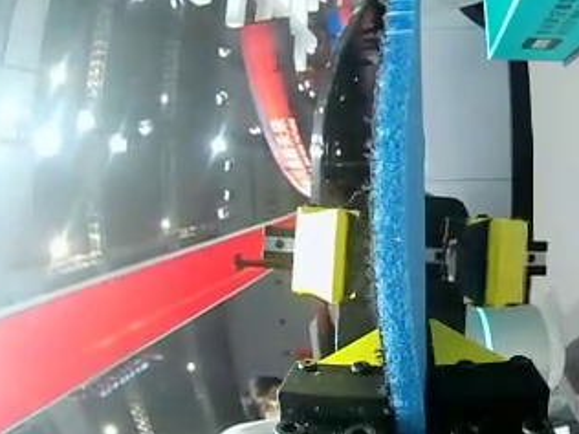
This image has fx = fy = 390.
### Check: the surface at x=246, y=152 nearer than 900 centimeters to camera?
yes

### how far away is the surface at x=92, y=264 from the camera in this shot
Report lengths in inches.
182.4 inches

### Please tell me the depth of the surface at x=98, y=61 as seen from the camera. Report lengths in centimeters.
445.2 centimeters

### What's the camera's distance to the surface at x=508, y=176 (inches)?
89.2 inches

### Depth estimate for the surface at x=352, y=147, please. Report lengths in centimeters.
272.2 centimeters

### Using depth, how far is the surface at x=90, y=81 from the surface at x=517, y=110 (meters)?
4.866 meters

